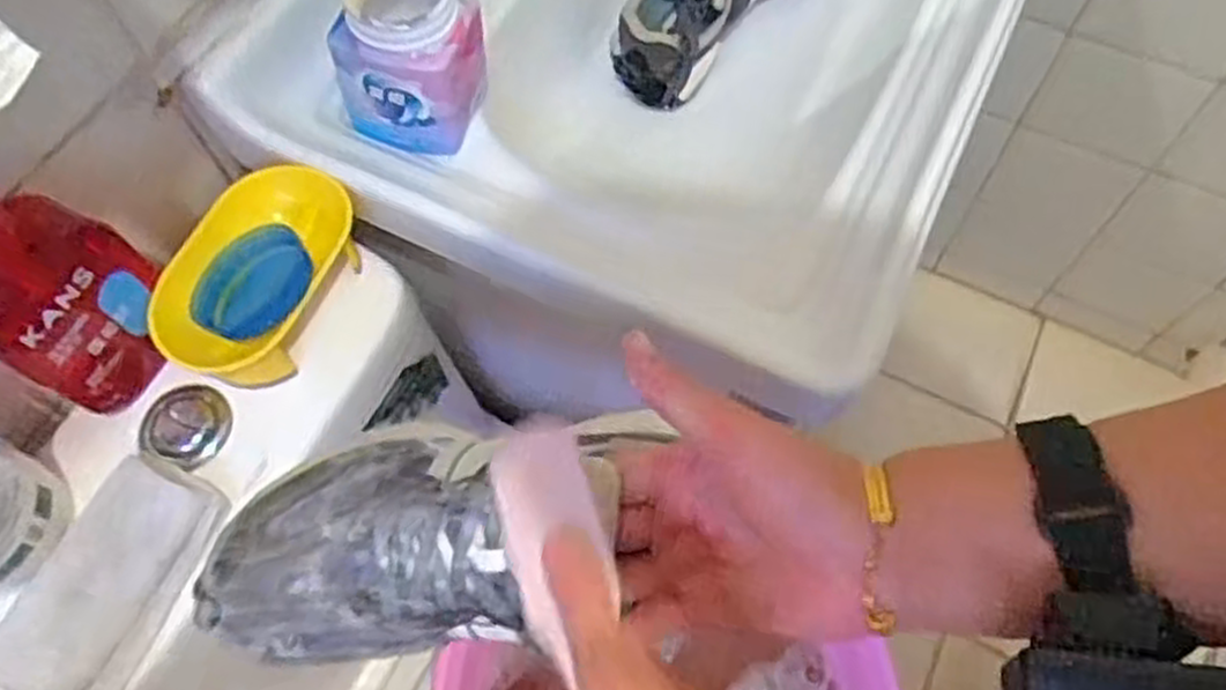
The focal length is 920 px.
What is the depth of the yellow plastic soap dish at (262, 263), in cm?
59.7
